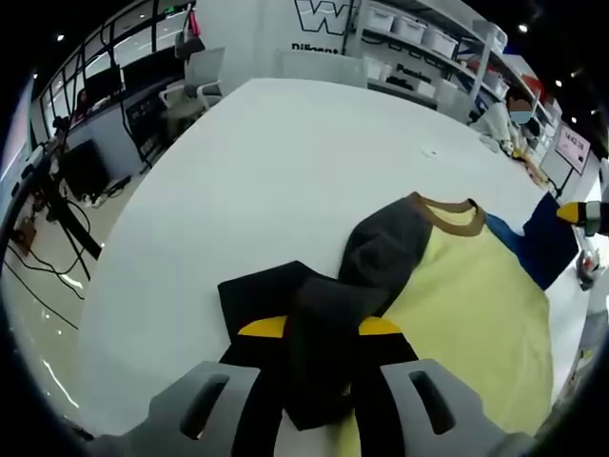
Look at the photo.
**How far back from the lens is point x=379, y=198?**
It's about 219 mm away.

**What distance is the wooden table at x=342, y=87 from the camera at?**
I can't see the wooden table here.

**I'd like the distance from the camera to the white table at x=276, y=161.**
I'd say 243 mm.

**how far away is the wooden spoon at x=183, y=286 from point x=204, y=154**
I can't see the wooden spoon here.

